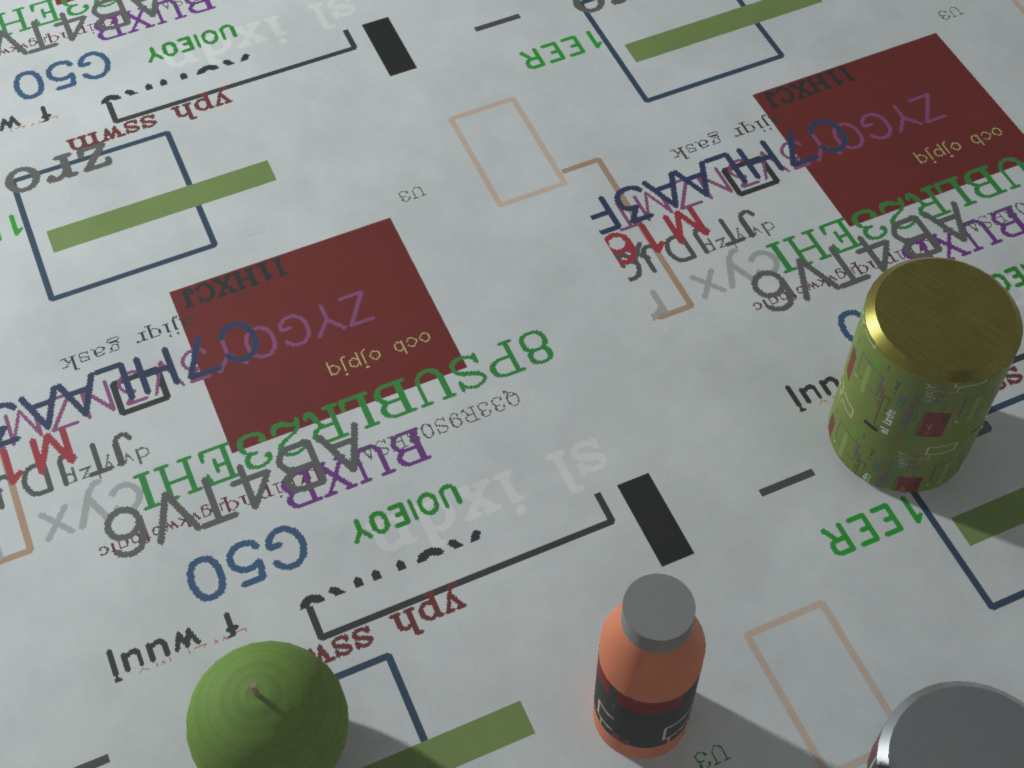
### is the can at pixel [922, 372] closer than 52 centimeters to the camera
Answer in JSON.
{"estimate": false}

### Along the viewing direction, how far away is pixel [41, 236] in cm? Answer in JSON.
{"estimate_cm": 87}

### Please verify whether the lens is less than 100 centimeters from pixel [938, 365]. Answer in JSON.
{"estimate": true}

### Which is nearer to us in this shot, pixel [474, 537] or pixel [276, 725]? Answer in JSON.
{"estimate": "pixel [276, 725]"}

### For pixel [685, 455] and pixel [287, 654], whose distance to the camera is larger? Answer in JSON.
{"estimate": "pixel [685, 455]"}

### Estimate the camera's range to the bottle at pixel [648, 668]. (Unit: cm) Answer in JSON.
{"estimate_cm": 61}

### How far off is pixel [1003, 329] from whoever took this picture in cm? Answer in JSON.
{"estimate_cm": 69}

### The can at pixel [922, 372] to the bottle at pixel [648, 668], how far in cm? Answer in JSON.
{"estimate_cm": 19}

